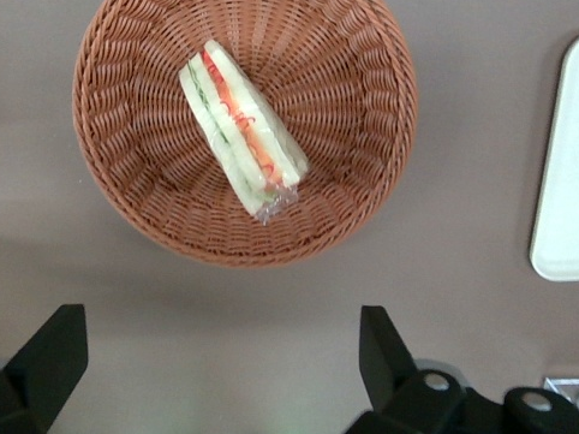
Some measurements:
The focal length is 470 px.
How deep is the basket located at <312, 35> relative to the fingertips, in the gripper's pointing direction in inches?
10.5in
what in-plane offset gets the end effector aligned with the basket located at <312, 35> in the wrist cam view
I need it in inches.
Right 2.3in, up 4.8in
